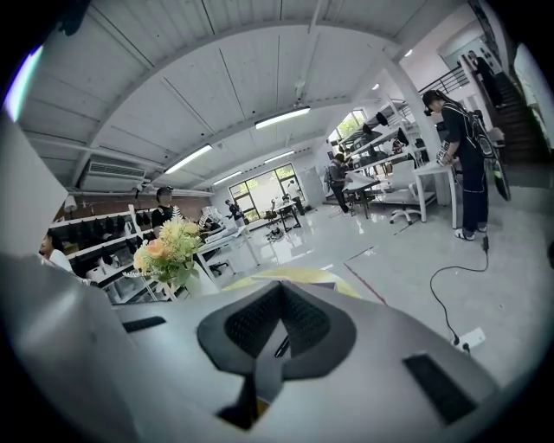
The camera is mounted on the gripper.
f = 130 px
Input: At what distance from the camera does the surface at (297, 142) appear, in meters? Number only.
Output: 4.21
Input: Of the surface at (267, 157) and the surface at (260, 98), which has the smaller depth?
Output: surface at (260, 98)
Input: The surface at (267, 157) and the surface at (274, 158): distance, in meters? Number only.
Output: 0.27
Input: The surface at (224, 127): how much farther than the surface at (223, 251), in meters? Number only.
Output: 0.49
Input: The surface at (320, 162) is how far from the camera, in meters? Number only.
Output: 4.94
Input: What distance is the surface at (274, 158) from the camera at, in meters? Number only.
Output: 4.65
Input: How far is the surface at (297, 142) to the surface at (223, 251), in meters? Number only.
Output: 4.24
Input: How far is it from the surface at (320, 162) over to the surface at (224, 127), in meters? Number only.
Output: 3.86
